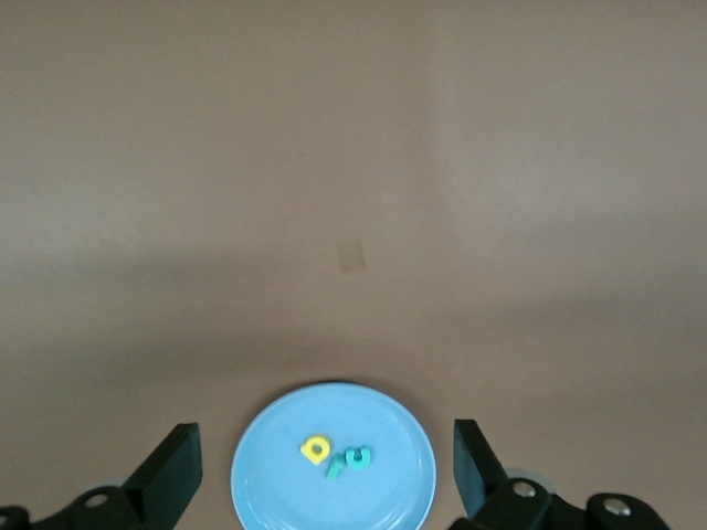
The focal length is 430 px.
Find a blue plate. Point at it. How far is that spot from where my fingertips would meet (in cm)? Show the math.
Where the fingertips would meet: pixel (330, 431), depth ≈ 16.4 cm
Blue plate: pixel (281, 491), depth ≈ 42.7 cm
Ahead = object depth - fingertip depth = 42.7 - 16.4 = 26.3 cm
Right of the fingertips ≈ -6.6 cm
Down from the fingertips ≈ 16.1 cm
Straight-line distance = √(ahead² + right² + down²) = √(26.3² + (-6.6)² + 16.1²) = 31.5 cm
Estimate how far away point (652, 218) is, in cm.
42.3
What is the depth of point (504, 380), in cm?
43.5
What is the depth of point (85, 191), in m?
0.389
